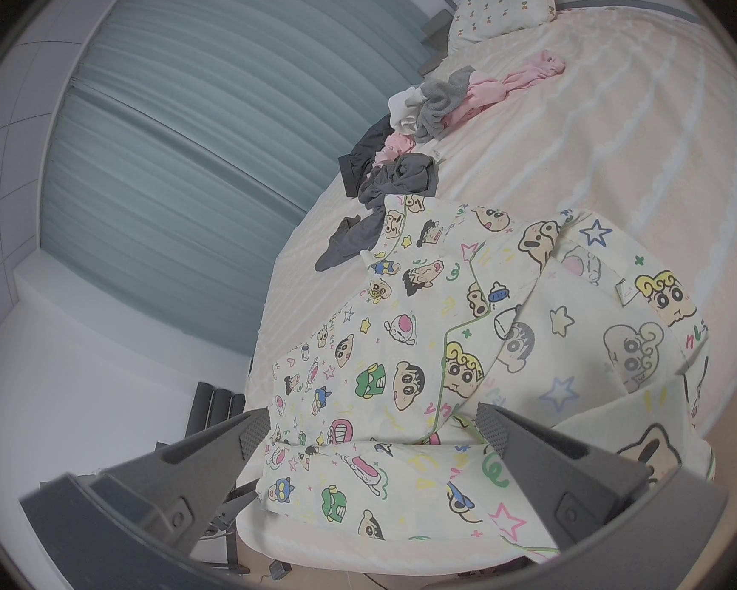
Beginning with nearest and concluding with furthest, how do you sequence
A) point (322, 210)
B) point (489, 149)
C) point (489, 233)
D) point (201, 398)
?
point (489, 233), point (489, 149), point (322, 210), point (201, 398)

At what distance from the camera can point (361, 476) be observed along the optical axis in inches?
7.02

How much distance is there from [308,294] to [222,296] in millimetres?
1621

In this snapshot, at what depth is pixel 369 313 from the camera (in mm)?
325

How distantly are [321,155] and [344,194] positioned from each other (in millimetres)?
798

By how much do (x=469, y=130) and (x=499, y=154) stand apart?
141 millimetres

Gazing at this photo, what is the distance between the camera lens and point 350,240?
0.448 meters

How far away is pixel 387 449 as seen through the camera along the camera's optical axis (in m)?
0.173

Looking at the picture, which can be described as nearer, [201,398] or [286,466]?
[286,466]

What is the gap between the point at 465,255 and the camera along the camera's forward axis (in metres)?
0.219

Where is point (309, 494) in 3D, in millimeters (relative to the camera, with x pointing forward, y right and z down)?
(214, -76, 255)

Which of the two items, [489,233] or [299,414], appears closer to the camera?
[489,233]

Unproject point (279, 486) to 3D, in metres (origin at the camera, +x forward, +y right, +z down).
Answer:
(0.254, -0.137, 0.294)

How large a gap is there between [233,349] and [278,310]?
1806 millimetres

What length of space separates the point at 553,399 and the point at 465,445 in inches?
2.79

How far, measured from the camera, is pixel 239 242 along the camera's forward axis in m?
1.523

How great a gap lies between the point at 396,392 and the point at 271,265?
1728 millimetres

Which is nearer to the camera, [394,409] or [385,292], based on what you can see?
[394,409]

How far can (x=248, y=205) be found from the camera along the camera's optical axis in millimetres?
1385

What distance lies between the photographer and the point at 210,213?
1.336 metres

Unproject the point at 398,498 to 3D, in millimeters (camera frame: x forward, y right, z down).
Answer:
(143, 26, 172)

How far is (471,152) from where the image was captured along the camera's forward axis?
12.01 inches

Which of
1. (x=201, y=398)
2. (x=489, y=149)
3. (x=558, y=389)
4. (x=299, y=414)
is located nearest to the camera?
(x=558, y=389)
